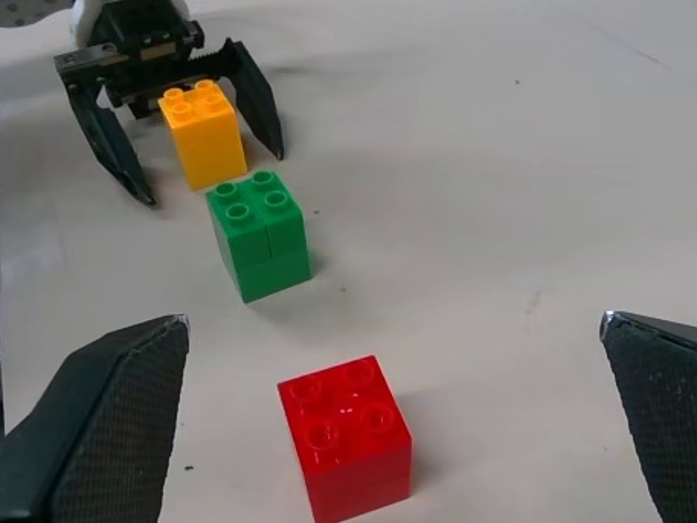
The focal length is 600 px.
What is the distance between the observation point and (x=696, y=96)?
341 mm

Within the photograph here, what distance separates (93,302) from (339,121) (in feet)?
0.541

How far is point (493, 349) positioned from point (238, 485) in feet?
0.328

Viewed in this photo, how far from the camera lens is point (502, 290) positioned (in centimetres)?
24.2

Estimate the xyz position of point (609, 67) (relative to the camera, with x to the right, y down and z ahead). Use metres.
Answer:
(0.158, -0.118, 0.369)

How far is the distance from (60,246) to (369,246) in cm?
14.2

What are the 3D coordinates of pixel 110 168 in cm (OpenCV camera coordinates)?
(-11.2, -4.4, 28.4)

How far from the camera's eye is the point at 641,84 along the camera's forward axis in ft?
1.159

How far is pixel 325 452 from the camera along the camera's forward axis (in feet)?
0.516

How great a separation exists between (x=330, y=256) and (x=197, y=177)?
0.082m

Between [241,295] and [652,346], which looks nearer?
[652,346]

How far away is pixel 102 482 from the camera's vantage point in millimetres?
65

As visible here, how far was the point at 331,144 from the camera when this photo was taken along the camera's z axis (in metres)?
0.322

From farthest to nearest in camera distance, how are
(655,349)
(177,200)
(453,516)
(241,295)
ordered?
(177,200)
(241,295)
(453,516)
(655,349)

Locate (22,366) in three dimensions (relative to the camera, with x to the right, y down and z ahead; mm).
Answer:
(-124, 40, 227)

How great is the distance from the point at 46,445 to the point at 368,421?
11.0cm

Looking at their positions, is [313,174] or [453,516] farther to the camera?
[313,174]

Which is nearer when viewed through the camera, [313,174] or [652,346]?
[652,346]

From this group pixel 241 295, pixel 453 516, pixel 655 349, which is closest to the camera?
pixel 655 349

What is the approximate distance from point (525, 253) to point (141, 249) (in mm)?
168

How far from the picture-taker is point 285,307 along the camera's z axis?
0.242m

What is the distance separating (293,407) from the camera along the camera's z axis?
0.167 meters

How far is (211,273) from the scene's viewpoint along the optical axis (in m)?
0.257
